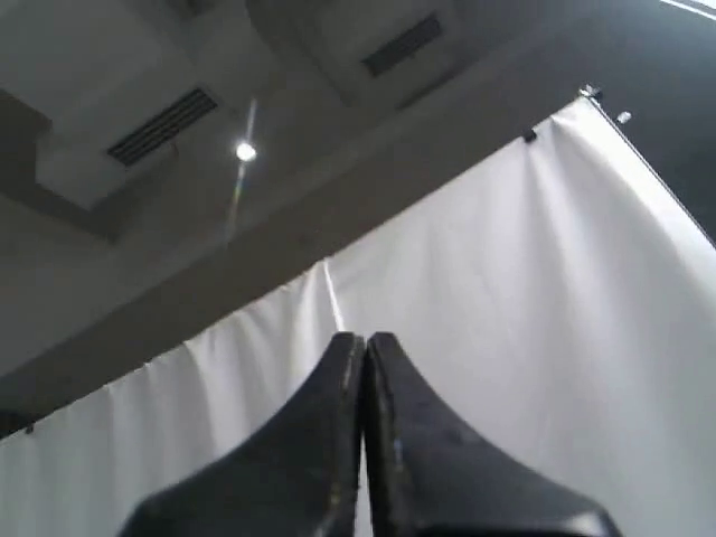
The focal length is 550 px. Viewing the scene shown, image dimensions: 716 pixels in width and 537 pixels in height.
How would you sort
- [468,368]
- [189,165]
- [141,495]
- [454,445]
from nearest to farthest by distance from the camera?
[454,445] → [468,368] → [141,495] → [189,165]

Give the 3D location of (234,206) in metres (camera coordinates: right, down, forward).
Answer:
(-0.542, -0.177, 2.445)

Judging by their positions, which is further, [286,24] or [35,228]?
[35,228]

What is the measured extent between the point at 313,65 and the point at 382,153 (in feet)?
1.556

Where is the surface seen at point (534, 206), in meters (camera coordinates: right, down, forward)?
(0.278, -0.063, 0.865)

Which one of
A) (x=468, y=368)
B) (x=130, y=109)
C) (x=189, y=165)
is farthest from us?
(x=189, y=165)

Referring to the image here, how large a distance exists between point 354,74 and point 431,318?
4.948 ft

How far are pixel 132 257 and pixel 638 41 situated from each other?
2.213 metres

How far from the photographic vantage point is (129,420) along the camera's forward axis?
106.8 cm

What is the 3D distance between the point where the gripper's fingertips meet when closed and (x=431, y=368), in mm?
752

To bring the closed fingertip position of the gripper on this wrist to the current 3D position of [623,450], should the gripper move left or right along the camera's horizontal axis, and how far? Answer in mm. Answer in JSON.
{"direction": "right", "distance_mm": 335}

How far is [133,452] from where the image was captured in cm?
103.3

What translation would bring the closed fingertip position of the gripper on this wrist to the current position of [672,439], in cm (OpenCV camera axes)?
(38.5, 20.2, 56.0)

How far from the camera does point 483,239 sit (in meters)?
0.885

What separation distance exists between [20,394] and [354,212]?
1955 mm

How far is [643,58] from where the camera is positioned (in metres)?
1.953

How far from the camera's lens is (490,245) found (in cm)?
87.6

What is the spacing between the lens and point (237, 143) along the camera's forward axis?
2275 millimetres

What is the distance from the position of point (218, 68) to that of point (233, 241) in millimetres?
810

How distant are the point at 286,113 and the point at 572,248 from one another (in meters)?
1.613

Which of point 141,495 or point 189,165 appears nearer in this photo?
point 141,495

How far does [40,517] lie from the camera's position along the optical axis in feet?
3.506

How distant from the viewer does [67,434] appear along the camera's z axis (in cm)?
112.3

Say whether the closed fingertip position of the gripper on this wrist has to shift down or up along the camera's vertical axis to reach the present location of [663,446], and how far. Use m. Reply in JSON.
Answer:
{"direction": "down", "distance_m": 0.212}

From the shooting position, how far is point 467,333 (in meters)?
0.842

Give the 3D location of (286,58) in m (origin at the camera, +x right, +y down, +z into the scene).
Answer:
(-0.258, -0.695, 2.050)

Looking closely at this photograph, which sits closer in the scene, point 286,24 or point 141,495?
point 141,495
